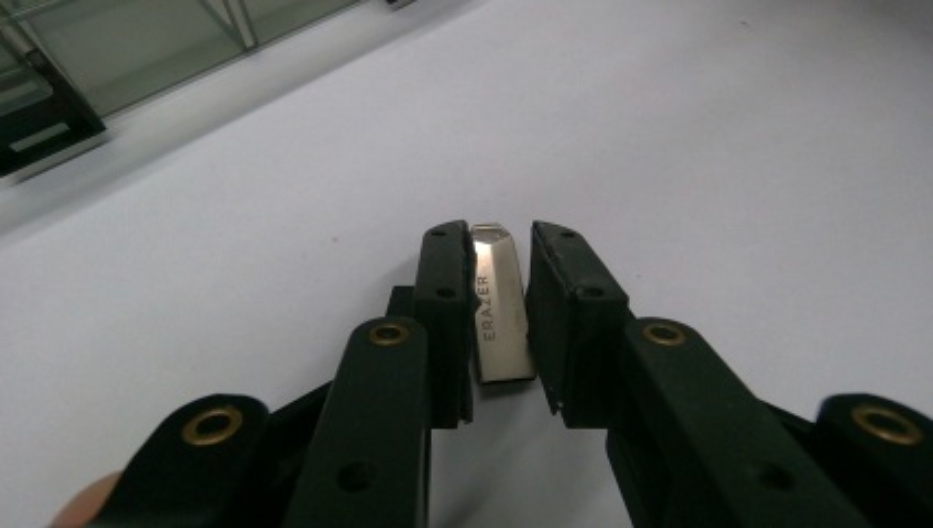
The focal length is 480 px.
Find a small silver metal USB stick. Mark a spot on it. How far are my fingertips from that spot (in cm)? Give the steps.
Where the fingertips would meet: at (508, 272), depth ≈ 11.2 cm
Small silver metal USB stick: at (500, 320), depth ≈ 9.5 cm
Ahead = object depth − fingertip depth = 9.5 − 11.2 = -1.7 cm
Right of the fingertips ≈ -0.3 cm
Down from the fingertips ≈ 0.9 cm
Total distance = √(ahead² + right² + down²) = √((-1.7)² + (-0.3)² + 0.9²) = 1.9 cm
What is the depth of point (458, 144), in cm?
13.5
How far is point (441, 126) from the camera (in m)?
0.138
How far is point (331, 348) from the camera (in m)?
0.107
